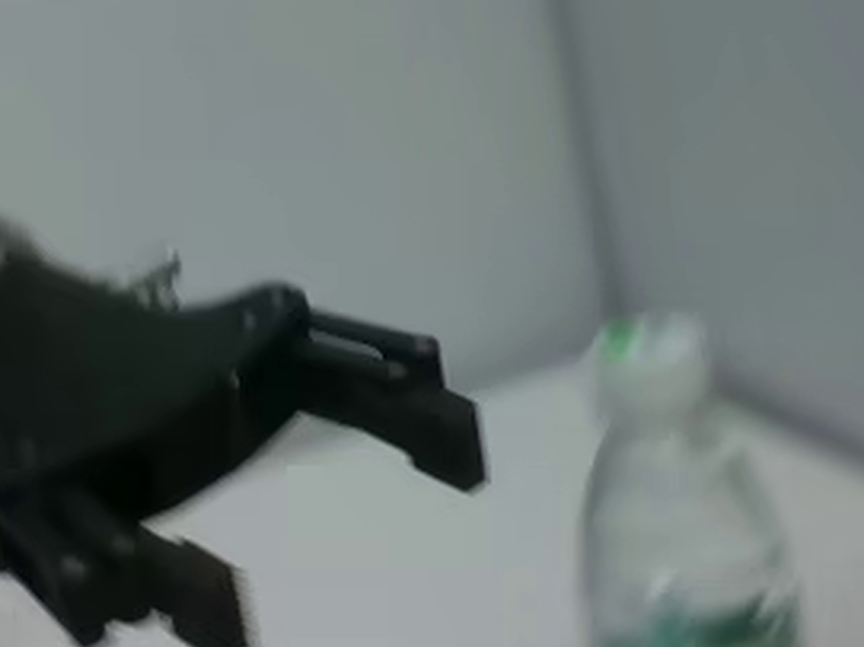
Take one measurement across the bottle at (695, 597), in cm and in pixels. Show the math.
Physical span ~ 5.7 cm
Endpoints: (590, 611), (796, 584)
Span in the image = sqrt((796 - 590)**2 + (611 - 584)**2) = 208 px
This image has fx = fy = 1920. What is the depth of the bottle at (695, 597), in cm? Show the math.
Distance from the camera = focal length * physical span / span in the image = 1920 * 5.7 / 208 = 52.6 cm
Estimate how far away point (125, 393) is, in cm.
44.3
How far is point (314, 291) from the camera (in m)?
0.963
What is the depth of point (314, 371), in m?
0.464
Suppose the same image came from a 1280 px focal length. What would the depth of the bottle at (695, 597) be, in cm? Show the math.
Distance from the camera = focal length * physical span / span in the image = 1280 * 5.7 / 208 = 35.1 cm
